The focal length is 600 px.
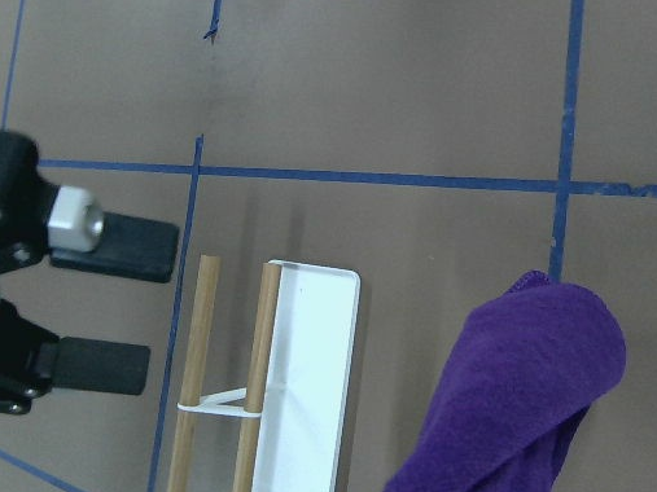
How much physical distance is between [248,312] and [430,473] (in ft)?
1.34

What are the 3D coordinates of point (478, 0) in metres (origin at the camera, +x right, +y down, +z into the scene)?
(0.132, -0.216, 0.516)

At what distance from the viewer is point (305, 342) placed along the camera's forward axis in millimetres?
584

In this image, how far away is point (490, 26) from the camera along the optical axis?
509 mm

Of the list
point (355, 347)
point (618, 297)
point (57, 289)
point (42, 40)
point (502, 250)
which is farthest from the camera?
point (42, 40)

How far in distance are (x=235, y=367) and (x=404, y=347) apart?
197mm

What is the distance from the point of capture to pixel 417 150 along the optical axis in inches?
21.18

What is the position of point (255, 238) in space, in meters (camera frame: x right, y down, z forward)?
(-0.076, -0.008, 0.632)

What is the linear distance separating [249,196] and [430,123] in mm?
214

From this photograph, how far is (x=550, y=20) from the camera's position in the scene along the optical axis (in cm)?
48.1

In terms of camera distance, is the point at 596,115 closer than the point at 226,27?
Yes

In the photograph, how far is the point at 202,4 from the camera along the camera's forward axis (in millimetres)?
699

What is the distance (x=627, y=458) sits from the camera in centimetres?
43.1

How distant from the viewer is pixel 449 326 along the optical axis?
0.51 m

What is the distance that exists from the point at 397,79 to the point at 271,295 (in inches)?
9.26

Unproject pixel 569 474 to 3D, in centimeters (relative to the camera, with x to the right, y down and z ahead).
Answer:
(18.2, 17.3, 45.1)

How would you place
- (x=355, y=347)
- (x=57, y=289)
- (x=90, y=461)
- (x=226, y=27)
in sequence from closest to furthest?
(x=355, y=347)
(x=226, y=27)
(x=90, y=461)
(x=57, y=289)

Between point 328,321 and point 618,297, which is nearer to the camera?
point 618,297

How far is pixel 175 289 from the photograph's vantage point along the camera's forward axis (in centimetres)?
68.8

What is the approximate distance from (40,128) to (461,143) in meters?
0.62

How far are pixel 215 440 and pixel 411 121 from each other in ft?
1.25

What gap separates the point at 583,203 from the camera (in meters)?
0.46

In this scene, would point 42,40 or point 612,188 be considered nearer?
point 612,188
